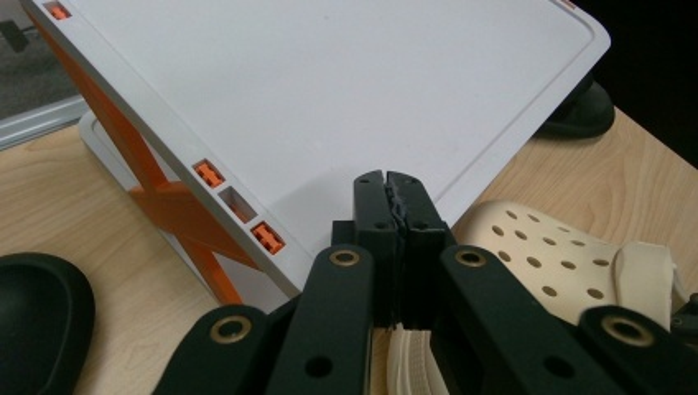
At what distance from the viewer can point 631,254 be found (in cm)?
23.4

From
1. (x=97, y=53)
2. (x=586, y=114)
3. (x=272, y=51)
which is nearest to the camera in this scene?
(x=97, y=53)

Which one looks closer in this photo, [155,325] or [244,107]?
[244,107]

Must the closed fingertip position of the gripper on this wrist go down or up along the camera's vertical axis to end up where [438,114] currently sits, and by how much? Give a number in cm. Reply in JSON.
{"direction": "up", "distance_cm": 3.6}

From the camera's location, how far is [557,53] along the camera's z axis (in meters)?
0.190

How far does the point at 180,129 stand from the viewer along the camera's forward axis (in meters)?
0.111

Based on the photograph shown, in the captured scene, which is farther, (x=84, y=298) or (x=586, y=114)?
(x=586, y=114)

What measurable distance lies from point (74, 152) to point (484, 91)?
30.1cm

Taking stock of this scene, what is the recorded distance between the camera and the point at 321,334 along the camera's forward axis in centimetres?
5.4

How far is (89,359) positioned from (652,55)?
879mm

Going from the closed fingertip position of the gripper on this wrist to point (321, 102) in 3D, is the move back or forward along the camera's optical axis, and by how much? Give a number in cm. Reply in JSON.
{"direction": "forward", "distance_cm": 2.2}

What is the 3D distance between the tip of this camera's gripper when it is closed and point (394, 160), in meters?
0.023

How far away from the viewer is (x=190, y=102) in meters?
0.119

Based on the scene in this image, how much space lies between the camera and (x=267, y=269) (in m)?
0.103

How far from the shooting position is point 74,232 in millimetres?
249

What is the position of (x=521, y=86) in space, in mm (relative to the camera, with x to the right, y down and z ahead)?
(81, -52, 167)

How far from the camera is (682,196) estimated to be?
42.6 cm

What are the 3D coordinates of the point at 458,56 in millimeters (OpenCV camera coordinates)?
(51, -66, 168)

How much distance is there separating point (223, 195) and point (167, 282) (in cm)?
17.8

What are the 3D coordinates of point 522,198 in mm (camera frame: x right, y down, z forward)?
(177, 1, 364)

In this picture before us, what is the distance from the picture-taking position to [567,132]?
16.10 inches

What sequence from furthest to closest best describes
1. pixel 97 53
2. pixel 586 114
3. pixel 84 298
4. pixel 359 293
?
pixel 586 114
pixel 84 298
pixel 97 53
pixel 359 293

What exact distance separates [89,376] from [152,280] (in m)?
0.063

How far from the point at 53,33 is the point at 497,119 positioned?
17.1 centimetres

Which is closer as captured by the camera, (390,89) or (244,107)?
(244,107)

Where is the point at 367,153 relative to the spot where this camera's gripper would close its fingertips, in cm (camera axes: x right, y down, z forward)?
(-0.3, -1.7, 1.5)

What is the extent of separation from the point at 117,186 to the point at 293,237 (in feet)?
0.772
